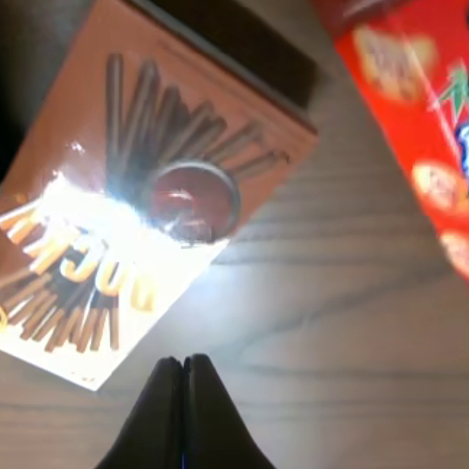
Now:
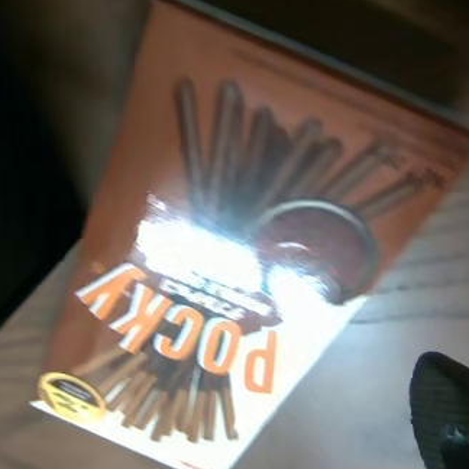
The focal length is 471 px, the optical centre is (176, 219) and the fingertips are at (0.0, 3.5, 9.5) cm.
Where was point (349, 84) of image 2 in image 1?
[237, 80]
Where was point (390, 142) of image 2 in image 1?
[259, 126]
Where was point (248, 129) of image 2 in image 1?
[160, 101]
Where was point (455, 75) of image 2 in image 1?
[310, 85]
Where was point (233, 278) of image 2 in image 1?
[132, 217]
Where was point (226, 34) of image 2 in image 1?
[154, 26]
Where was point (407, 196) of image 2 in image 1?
[266, 167]
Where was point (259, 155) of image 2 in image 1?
[165, 123]
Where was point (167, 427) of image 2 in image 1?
[60, 339]
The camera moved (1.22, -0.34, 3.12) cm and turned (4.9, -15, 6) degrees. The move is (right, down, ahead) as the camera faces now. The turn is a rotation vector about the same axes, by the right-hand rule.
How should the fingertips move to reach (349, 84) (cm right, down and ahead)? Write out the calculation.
Match in image 1: (237, 80)
Lens distortion: small
Corrected for the turn = (237, 80) rotated by (-4.9, 15, -6) degrees = (353, 103)
Parallax in y = 103 − 84 = 19 px
Pixels from centre = 103 − 219 = -116 px
Depth = (focal length × move down − pixels from centre × move ahead) / parallax = (471 × (-0.34) − (-116) × 3.12) / 19 = (-160.14 − (-361.92)) / 19 = 201.78 / 19 = 10.6 cm
Right of the camera = (x − centre x) × depth / focal length = (349 − 176) × 10.6 / 471 = 3.9 cm
Down from the camera = (y − centre y) × depth / focal length = (84 − 219) × 10.6 / 471 = -3.0 cm
From the fingertips = (right, down, depth) − fingertips = (3.9, -3.0, 10.6) − (0.0, 3.5, 9.5) = (3.9, -6.5, 1.1) cm
Between the fingers? no
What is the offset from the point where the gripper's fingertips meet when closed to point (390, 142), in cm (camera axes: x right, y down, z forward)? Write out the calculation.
Match in image 1: (259, 126)
Lens distortion: small
Corrected for the turn = (259, 126) rotated by (-4.9, 15, -6) degrees = (384, 146)
Parallax in x = 384 − 390 = -6 px, too small to triangulate
Estimated depth ≈ 10.0 cm
Right of the camera = (x − centre x) × depth / focal length = (390 − 176) × 10.0 / 471 = 4.5 cm
Down from the camera = (y − centre y) × depth / focal length = (142 − 219) × 10.0 / 471 = -1.6 cm
From the fingertips = (right, down, depth) − fingertips = (4.5, -1.6, 10.0) − (0.0, 3.5, 9.5) = (4.5, -5.1, 0.5) cm
Between the fingers? no
